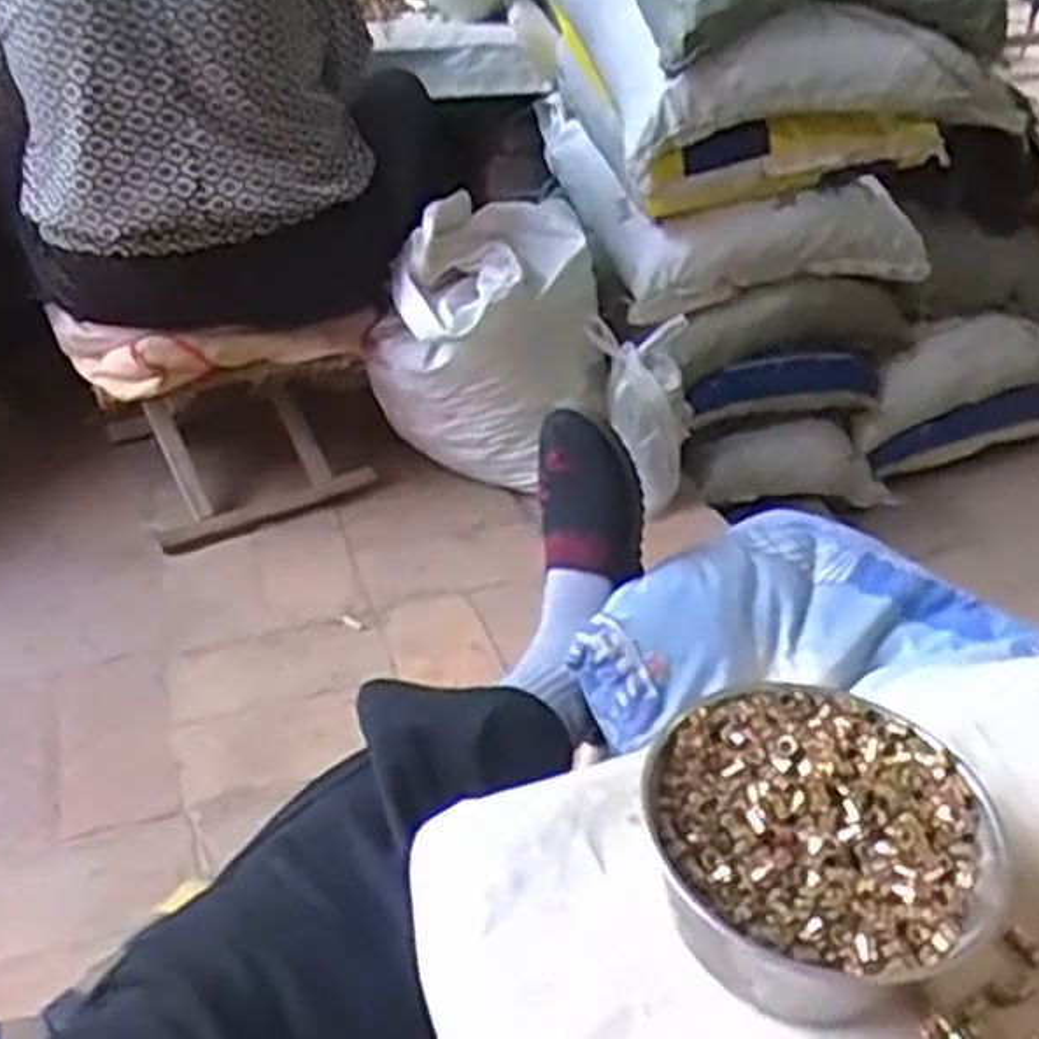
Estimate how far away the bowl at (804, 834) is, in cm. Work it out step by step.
Edge pixels: (651, 840), (1007, 842)
Actual span ≈ 16.8 cm
Span in the image = √((1007 - 651)² + (842 - 840)²) = 356 px
Focal length ≈ 1140 px
Depth = focal length · actual span / span in the image = 1140 · 16.8 / 356 = 53.8 cm
